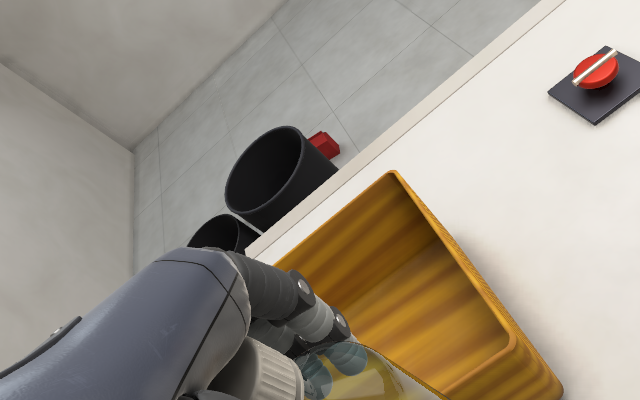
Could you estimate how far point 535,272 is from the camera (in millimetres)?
578

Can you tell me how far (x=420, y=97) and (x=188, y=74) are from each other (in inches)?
84.74

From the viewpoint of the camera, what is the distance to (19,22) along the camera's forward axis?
3126mm

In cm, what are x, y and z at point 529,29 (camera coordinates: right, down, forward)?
(33.7, -27.4, 79.2)

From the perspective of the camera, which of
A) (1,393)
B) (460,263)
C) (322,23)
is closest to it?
(1,393)

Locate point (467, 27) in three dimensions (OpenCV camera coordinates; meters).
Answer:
(0.632, -0.739, 2.109)

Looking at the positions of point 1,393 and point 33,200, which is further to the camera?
point 33,200

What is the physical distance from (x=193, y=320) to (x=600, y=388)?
0.502 meters

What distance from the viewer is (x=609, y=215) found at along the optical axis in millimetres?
560

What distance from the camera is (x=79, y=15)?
3.197 meters

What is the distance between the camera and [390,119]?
210.3 centimetres

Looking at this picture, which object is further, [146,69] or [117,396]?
[146,69]

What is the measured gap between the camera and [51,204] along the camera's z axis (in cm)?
263.4

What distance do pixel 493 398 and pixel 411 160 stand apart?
43.7 cm

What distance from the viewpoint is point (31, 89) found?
322.8 cm

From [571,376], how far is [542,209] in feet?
0.671

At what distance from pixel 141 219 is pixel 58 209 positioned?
537 millimetres

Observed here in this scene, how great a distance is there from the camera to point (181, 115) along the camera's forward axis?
3612 mm

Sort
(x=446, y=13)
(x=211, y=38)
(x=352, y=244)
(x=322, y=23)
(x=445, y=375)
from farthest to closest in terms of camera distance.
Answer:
(x=211, y=38)
(x=322, y=23)
(x=446, y=13)
(x=352, y=244)
(x=445, y=375)

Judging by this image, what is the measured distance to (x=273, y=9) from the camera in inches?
138.52

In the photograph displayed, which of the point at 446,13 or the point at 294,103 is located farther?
the point at 294,103

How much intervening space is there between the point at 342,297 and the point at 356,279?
0.036 meters

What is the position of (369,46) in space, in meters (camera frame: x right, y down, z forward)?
(0.253, -0.784, 2.515)
